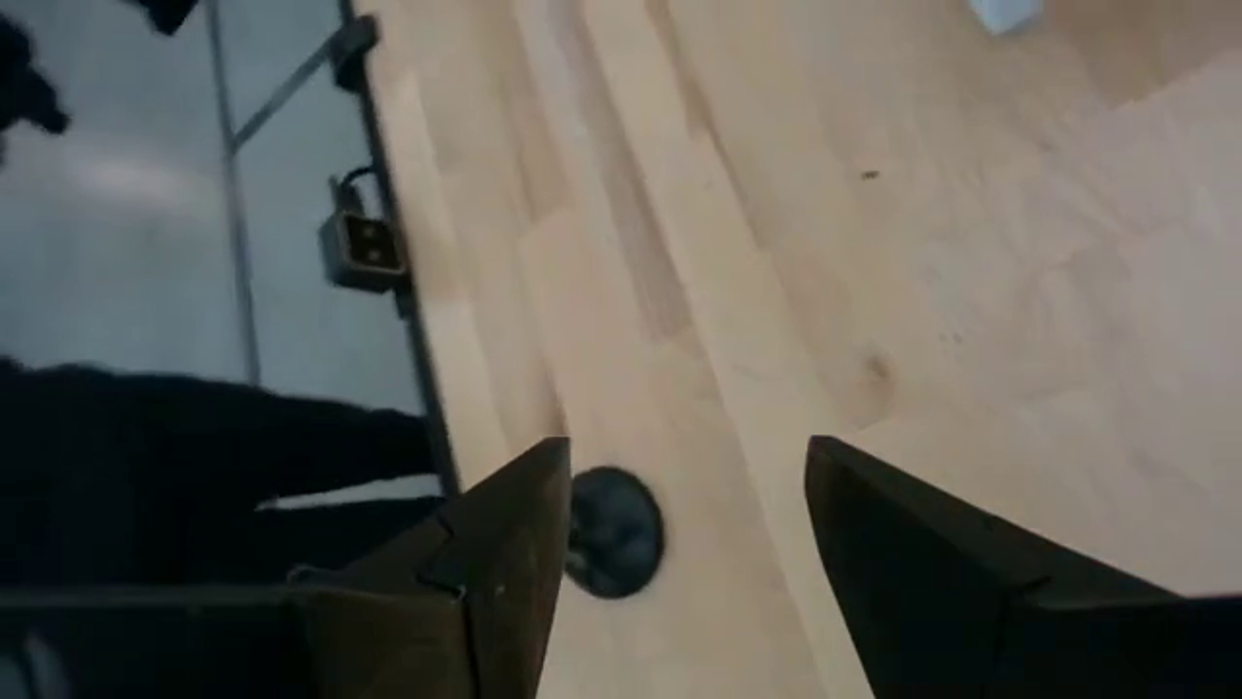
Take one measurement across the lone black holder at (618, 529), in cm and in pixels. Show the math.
Physical size ~ 6.6 cm
Edges: (611, 599), (622, 469)
Size in pixels = sqrt((622 - 611)**2 + (599 - 469)**2) = 130 px
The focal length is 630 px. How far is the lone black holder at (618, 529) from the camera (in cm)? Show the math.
Depth = focal length * physical size / size in pixels = 630 * 6.6 / 130 = 32.0 cm
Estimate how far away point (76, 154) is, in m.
3.337
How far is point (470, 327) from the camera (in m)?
0.409
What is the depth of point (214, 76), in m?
2.615
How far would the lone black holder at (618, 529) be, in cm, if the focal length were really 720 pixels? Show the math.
Depth = focal length * physical size / size in pixels = 720 * 6.6 / 130 = 36.6 cm
